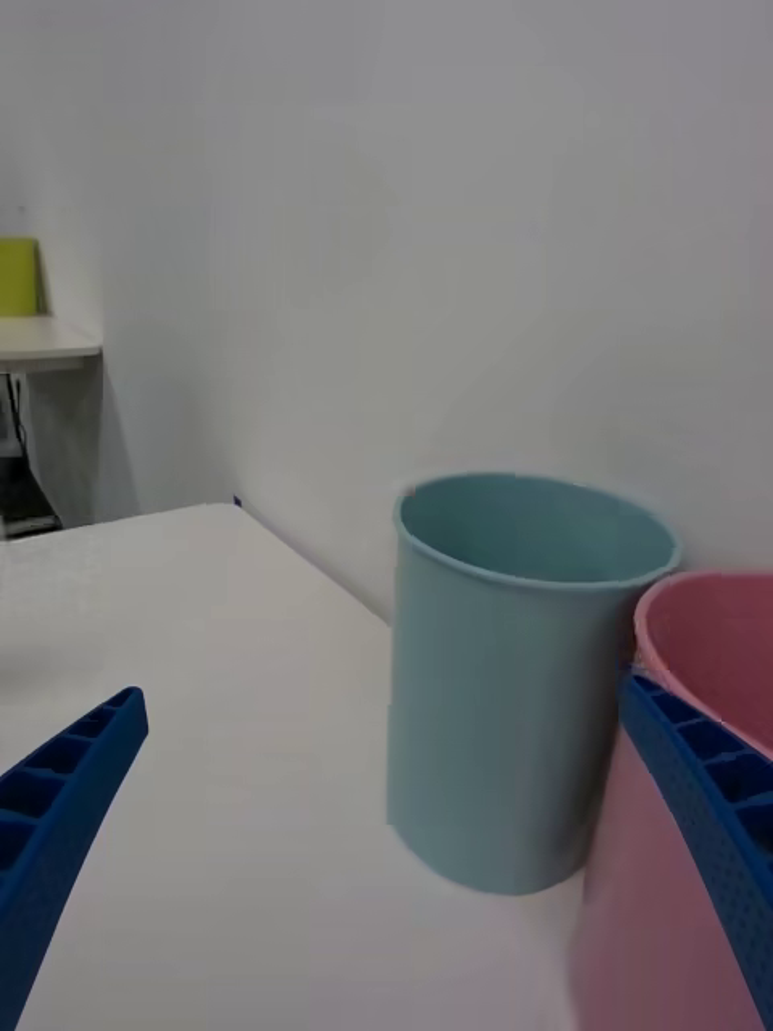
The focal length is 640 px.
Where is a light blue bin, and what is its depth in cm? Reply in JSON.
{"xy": [511, 632], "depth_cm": 31.3}
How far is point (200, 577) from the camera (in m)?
0.739
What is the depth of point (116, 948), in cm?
34.7
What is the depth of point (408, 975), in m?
0.342
